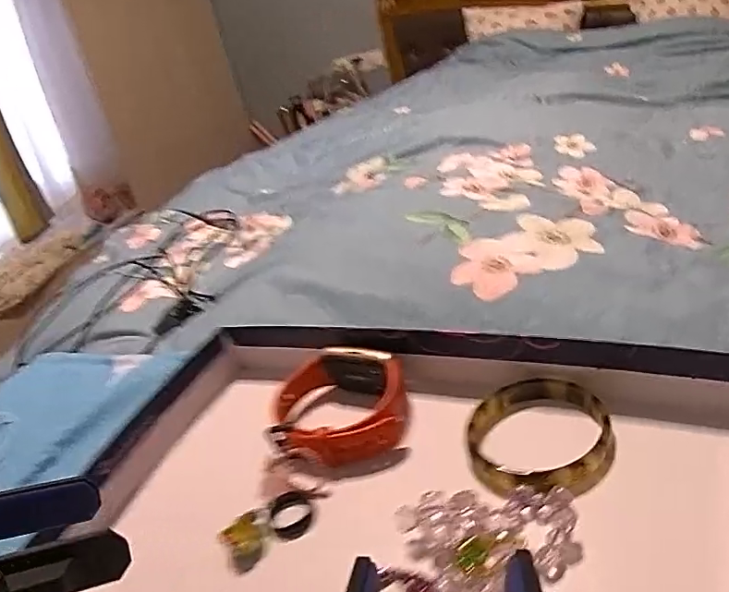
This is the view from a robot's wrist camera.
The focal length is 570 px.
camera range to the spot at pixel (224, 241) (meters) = 0.984
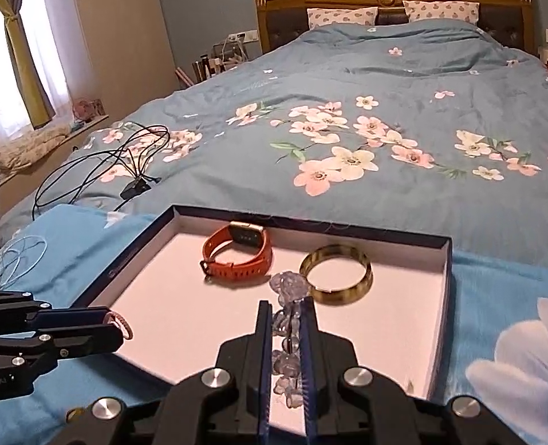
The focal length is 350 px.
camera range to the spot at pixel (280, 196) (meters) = 0.541
